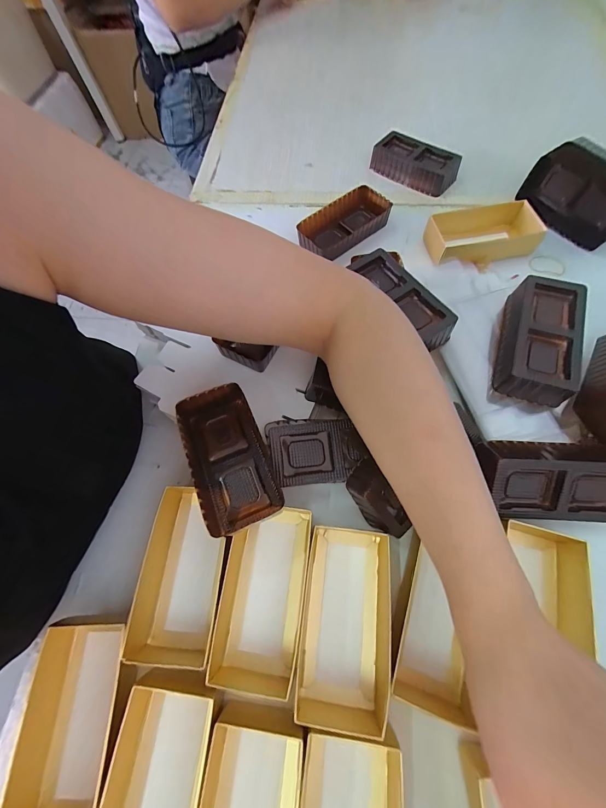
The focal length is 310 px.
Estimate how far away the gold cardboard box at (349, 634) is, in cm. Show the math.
Edge pixels: (355, 530), (339, 734)
Physical size ≈ 15.3 cm
Apparent size = √((355 - 339)² + (734 - 530)²) = 205 px
Depth = focal length × physical size / apparent size = 310 × 15.3 / 205 = 23.1 cm
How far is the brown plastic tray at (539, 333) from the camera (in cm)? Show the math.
Edge pixels: (552, 278), (531, 404)
Physical size ≈ 11.1 cm
Apparent size = √((552 - 531)² + (404 - 278)²) = 128 px
Depth = focal length × physical size / apparent size = 310 × 11.1 / 128 = 26.9 cm
